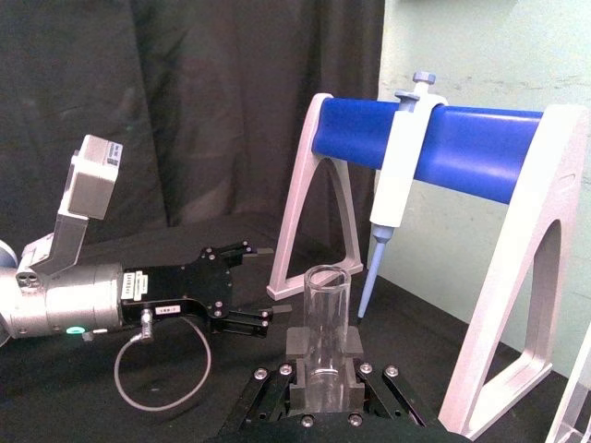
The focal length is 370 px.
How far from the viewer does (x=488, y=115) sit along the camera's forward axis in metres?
0.290

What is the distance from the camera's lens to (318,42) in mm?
760

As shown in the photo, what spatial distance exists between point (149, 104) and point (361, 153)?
0.450 m

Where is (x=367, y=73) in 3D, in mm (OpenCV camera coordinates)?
(158, -327, 795)

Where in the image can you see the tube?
[323,318]

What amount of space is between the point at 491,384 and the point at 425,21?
2.246 feet

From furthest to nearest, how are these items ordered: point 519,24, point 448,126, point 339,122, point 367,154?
point 519,24 → point 339,122 → point 367,154 → point 448,126

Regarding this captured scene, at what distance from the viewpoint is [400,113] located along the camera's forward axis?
12.56 inches

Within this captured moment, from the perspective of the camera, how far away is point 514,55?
0.621 metres

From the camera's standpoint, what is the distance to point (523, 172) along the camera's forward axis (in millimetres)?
258

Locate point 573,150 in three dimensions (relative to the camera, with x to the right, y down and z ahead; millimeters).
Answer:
(194, -50, 251)

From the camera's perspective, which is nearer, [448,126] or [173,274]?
[448,126]

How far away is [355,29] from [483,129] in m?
0.574

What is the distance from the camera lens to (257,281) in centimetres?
57.3

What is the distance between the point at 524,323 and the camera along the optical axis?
0.714 m

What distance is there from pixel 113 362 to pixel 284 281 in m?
0.240

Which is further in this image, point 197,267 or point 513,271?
point 197,267

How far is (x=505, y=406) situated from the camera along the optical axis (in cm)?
34.1
